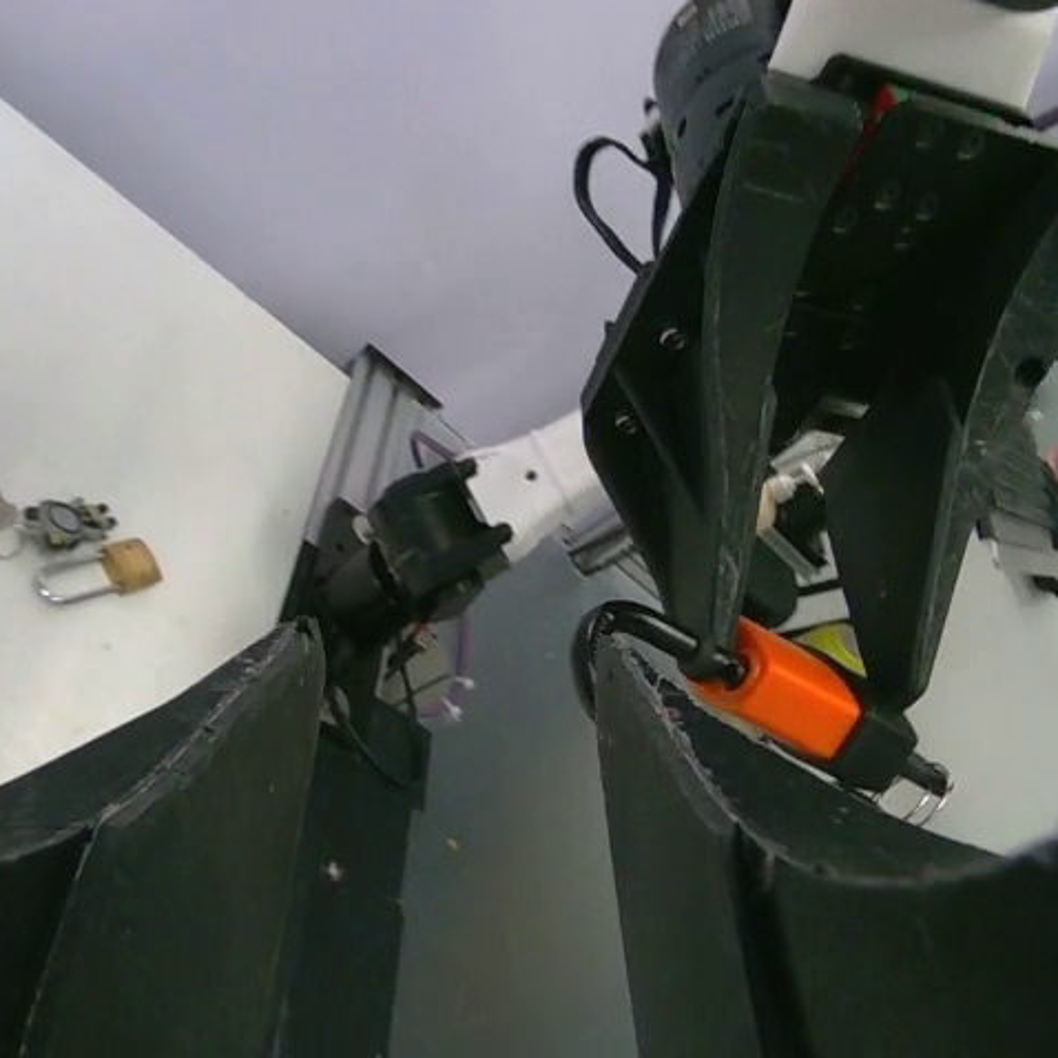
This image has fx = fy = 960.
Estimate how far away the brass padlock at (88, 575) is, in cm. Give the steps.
Real span ≈ 6.4 cm
Edge pixels: (39, 588), (152, 560)
Span in pixels = √((152 − 39)² + (588 − 560)²) = 116 px
Depth = focal length × real span / span in pixels = 960 × 6.4 / 116 = 53.0 cm
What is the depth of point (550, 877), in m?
0.696
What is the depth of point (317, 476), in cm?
73.9
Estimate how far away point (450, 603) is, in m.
0.589
